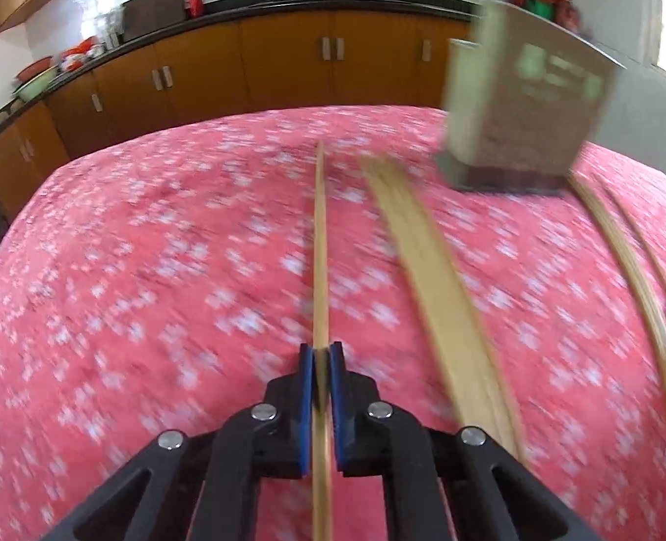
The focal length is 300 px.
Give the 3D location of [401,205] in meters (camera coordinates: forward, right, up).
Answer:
(0.190, 0.044, 0.042)

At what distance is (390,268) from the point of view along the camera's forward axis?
0.519 feet

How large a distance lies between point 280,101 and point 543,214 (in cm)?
129.1

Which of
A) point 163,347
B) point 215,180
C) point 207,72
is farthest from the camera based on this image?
point 207,72

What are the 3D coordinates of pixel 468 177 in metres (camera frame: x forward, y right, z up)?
(0.198, 0.099, 0.068)

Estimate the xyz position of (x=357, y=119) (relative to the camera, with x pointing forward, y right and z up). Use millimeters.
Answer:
(276, 26, 152)

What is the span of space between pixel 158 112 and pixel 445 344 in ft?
5.035

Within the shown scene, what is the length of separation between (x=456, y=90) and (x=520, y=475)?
0.220 m

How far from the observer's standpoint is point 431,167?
22.2cm

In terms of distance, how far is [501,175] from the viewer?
0.641ft

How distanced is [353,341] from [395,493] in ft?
0.279

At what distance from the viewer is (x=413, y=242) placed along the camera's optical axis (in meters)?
0.169

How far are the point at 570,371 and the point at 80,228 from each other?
1.172 ft

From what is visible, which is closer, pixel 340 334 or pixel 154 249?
pixel 340 334

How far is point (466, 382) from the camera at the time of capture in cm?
11.7

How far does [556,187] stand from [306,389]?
0.858ft

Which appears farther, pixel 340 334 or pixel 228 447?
pixel 340 334

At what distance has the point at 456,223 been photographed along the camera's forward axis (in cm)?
18.1

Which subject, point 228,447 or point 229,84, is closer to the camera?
point 228,447

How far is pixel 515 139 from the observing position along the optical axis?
0.560 feet

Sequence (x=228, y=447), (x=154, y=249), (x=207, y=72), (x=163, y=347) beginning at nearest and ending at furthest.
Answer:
(x=228, y=447)
(x=163, y=347)
(x=154, y=249)
(x=207, y=72)

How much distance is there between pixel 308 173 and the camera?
0.702 ft

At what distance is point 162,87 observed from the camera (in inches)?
40.22
